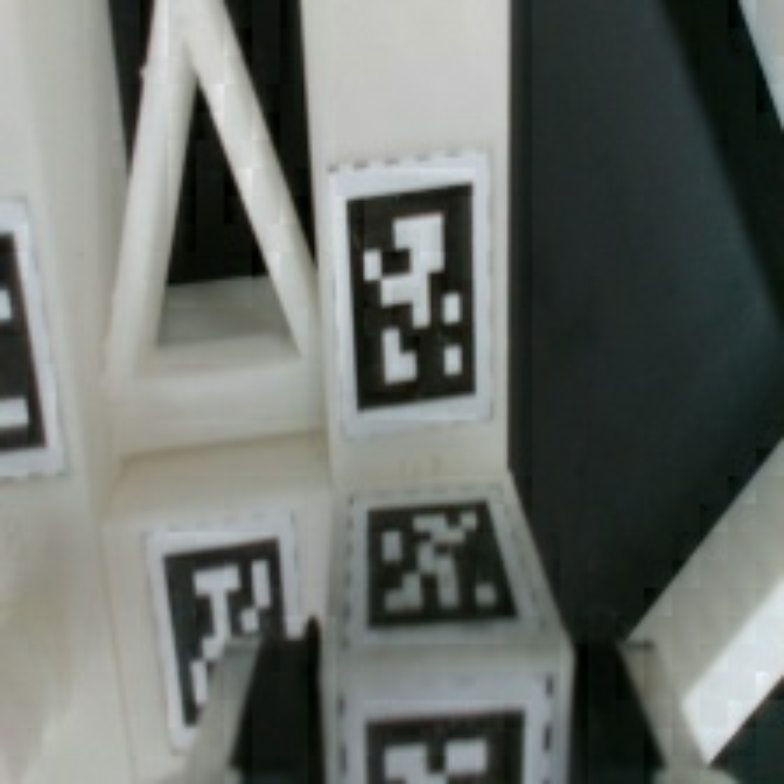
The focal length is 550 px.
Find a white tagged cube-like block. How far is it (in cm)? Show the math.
Pixel: (453, 656)
Opposite edges: (344, 633), (561, 633)
Size in pixels = 561 − 344 = 217 px
Real size ≈ 2.6 cm
Distance = focal length × real size ÷ size in pixels = 550 × 2.6 ÷ 217 = 6.6 cm
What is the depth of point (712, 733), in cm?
19.8
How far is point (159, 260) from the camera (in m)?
0.103
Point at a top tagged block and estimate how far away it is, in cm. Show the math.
Pixel: (411, 239)
Opposite edges: (338, 298), (488, 292)
Size in pixels = √((488 − 338)² + (298 − 292)²) = 150 px
Real size ≈ 2.5 cm
Distance = focal length × real size ÷ size in pixels = 550 × 2.5 ÷ 150 = 9.2 cm
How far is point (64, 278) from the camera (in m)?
0.091
